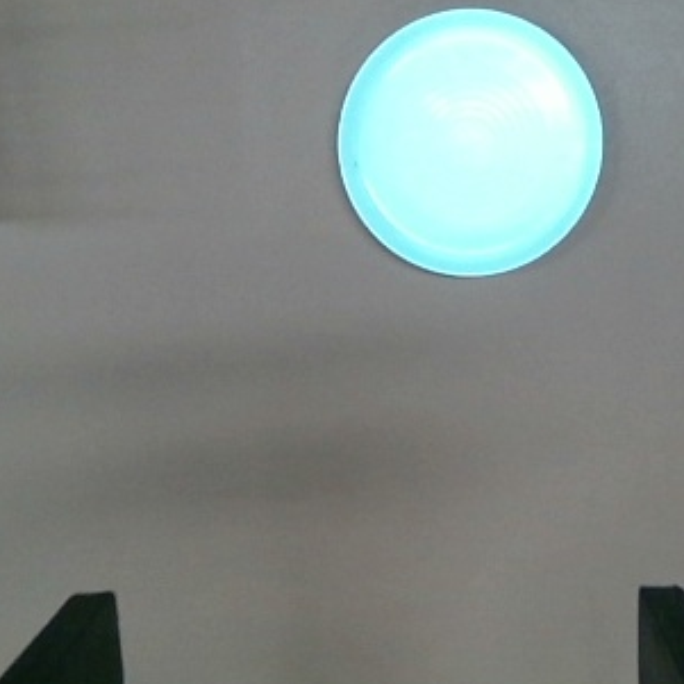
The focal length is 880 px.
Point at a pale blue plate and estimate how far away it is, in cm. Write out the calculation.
Pixel: (469, 144)
Edge pixels: (470, 10), (470, 276)
Apparent size = 276 - 10 = 266 px
Physical size ≈ 18.7 cm
Depth = focal length * physical size / apparent size = 880 * 18.7 / 266 = 61.9 cm
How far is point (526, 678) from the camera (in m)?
0.683
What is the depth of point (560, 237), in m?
0.626
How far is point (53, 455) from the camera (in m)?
0.663
